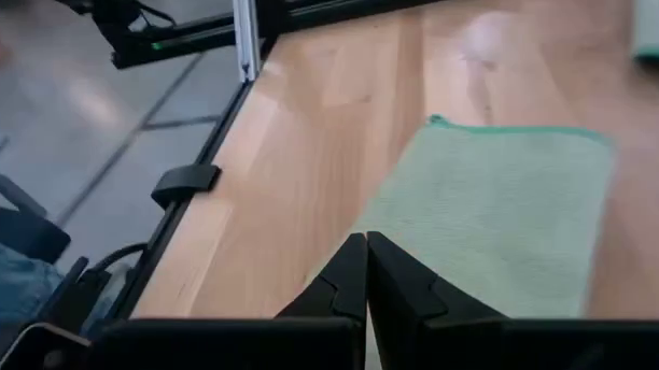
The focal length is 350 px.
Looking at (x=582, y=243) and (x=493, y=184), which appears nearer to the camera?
(x=582, y=243)

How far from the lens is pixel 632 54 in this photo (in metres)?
0.253

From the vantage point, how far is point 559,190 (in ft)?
0.636

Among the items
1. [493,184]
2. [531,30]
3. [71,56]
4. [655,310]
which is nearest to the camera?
[655,310]

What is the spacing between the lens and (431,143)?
0.810ft

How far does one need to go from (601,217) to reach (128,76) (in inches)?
131.01

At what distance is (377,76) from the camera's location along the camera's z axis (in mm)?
327

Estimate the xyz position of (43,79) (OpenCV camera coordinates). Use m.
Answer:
(-2.746, -1.017, 3.305)

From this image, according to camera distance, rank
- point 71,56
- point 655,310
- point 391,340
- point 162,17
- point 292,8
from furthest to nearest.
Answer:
point 71,56
point 162,17
point 292,8
point 655,310
point 391,340

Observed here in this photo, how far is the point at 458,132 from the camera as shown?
247 millimetres

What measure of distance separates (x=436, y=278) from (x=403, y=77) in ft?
0.890

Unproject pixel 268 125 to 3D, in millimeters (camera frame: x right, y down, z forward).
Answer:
(-56, -55, 322)

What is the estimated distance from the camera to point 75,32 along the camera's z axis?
13.378ft

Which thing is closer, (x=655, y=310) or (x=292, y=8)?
(x=655, y=310)

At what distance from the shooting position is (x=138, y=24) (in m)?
0.521

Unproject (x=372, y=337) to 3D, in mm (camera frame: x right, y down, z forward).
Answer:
(20, 73, 165)

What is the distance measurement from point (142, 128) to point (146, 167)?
456 millimetres

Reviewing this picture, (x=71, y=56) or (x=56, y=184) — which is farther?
(x=71, y=56)

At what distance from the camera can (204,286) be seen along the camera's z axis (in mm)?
217

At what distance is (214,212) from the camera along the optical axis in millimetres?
262

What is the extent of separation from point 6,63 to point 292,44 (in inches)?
201.92

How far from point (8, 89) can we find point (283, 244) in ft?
14.673

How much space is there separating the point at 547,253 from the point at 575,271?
0.045ft
